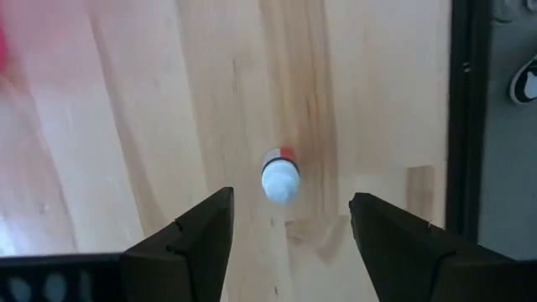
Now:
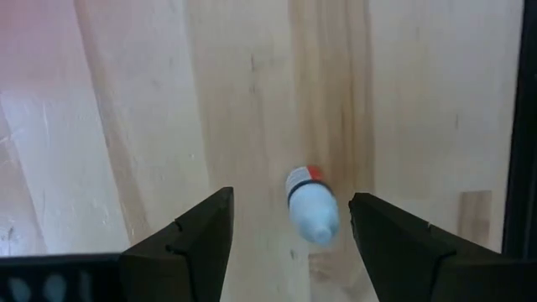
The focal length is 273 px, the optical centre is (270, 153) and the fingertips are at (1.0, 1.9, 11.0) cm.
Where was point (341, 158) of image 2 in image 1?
[309, 141]
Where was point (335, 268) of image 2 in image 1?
[307, 232]
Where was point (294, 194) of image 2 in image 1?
[266, 169]
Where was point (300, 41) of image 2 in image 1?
[272, 42]
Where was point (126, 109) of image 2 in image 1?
[133, 105]
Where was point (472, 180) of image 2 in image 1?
[416, 157]
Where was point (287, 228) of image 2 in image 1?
[265, 199]
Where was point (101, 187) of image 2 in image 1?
[114, 168]
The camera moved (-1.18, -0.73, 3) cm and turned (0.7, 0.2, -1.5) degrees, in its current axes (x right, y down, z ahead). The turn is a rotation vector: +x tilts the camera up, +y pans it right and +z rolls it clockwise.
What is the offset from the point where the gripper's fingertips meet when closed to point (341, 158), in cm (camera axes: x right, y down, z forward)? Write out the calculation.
Same point in image 1: (309, 141)
Lens distortion: small
Corrected for the turn = (309, 141) rotated by (-0.7, -0.2, 1.5) degrees = (308, 145)
Parallax in x = 308 - 341 = -33 px
Pixels from centre = 308 - 270 = 38 px
Depth = (focal length × move right - pixels from centre × move ahead) / parallax = (273 × (-1.18) - 38 × 3) / (-33) = (-322.14 - 114) / (-33) = -436.14 / (-33) = 13.2 cm
Right of the camera = (x - centre x) × depth / focal length = (341 - 270) × 13.2 / 273 = 3.4 cm
Down from the camera = (y - centre y) × depth / focal length = (158 - 153) × 13.2 / 273 = 0.2 cm
From the fingertips = (right, down, depth) - fingertips = (3.4, 0.2, 13.2) - (1.0, 1.9, 11.0) = (2.4, -1.7, 2.2) cm
Would closing now pinch that exact spot? no
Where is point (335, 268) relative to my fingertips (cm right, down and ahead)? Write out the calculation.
Same point in image 1: (307, 232)
Lens distortion: small
Corrected for the turn = (307, 232) rotated by (-0.7, -0.2, 1.5) degrees = (304, 237)
Parallax in x = 304 - 335 = -31 px
Pixels from centre = 304 - 270 = 34 px
Depth = (focal length × move right - pixels from centre × move ahead) / parallax = (273 × (-1.18) - 34 × 3) / (-31) = (-322.14 - 102) / (-31) = -424.14 / (-31) = 13.7 cm
Right of the camera = (x - centre x) × depth / focal length = (335 - 270) × 13.7 / 273 = 3.3 cm
Down from the camera = (y - centre y) × depth / focal length = (268 - 153) × 13.7 / 273 = 5.8 cm
From the fingertips = (right, down, depth) - fingertips = (3.3, 5.8, 13.7) - (1.0, 1.9, 11.0) = (2.3, 3.9, 2.7) cm
Would closing now pinch that exact spot? no
